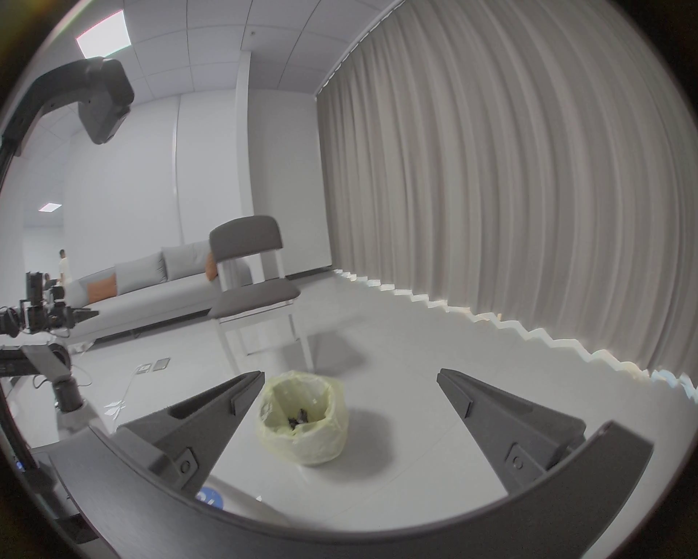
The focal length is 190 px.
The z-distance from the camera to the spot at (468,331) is 1.035 m.
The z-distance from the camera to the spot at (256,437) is 0.536 m.
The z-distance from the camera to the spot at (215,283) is 1.550 m.
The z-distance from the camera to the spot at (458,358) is 0.836 m.
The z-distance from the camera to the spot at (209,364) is 0.957 m.
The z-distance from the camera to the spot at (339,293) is 2.037 m.
